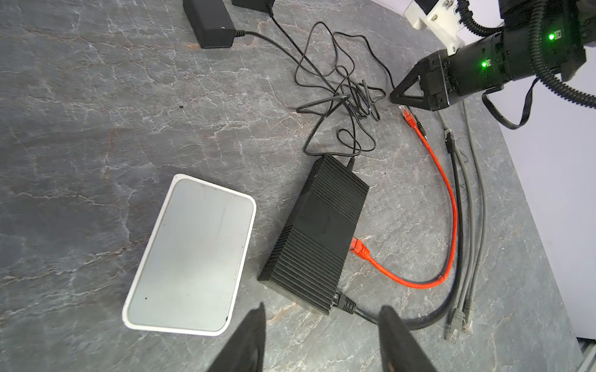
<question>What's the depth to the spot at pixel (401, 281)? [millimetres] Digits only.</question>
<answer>290</answer>
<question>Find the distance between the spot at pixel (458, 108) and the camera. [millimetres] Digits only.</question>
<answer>502</answer>
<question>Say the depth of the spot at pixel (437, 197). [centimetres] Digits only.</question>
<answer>38.6</answer>
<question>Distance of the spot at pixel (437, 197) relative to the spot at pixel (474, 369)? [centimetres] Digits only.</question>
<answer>22.5</answer>
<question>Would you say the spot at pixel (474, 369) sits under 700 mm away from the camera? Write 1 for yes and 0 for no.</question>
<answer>1</answer>
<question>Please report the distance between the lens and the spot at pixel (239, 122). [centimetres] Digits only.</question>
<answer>26.6</answer>
